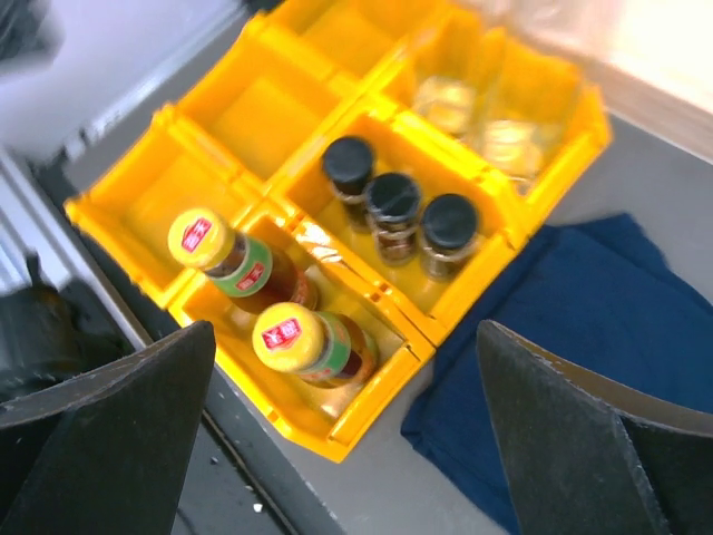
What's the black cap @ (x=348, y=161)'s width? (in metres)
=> 0.037 m
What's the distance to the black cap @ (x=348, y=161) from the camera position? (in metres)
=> 0.321 m
